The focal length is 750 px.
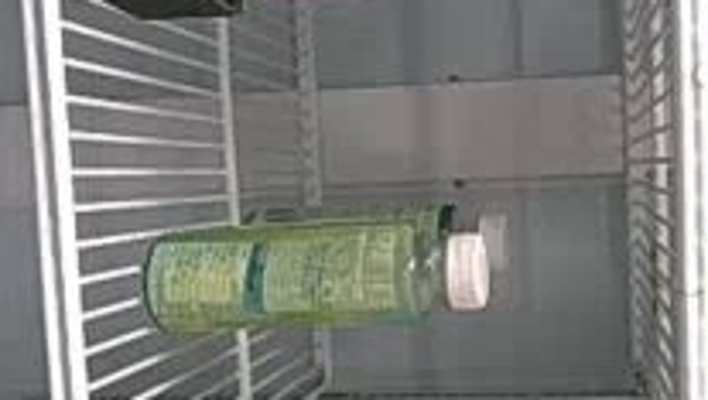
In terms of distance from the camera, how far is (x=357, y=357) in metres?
0.697

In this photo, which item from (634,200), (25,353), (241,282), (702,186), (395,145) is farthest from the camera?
(25,353)

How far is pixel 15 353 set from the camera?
78.6 centimetres

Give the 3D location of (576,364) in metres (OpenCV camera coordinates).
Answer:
(0.197, 0.147, 0.637)

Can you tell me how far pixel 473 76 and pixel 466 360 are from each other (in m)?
0.257

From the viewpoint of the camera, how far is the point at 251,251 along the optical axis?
0.412 meters

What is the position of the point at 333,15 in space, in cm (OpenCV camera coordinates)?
(-1.5, -16.5, 68.9)

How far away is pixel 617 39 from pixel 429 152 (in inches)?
7.52

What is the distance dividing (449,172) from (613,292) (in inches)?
7.06

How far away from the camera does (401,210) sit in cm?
51.5

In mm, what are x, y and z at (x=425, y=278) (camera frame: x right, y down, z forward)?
(38, 41, 384)

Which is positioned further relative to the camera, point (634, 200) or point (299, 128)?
point (299, 128)

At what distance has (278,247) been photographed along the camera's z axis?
40.8cm

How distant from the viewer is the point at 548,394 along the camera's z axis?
1.988 feet

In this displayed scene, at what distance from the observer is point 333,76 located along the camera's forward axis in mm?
691

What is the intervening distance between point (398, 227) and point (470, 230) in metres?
0.105

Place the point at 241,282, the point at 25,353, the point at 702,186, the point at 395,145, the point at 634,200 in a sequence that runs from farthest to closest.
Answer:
the point at 25,353, the point at 395,145, the point at 634,200, the point at 241,282, the point at 702,186

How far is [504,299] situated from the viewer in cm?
65.6

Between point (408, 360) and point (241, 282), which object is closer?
point (241, 282)

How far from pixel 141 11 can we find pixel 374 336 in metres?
0.535

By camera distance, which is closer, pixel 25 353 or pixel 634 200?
pixel 634 200

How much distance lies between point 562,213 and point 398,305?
0.986 feet

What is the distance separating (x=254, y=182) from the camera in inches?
26.88
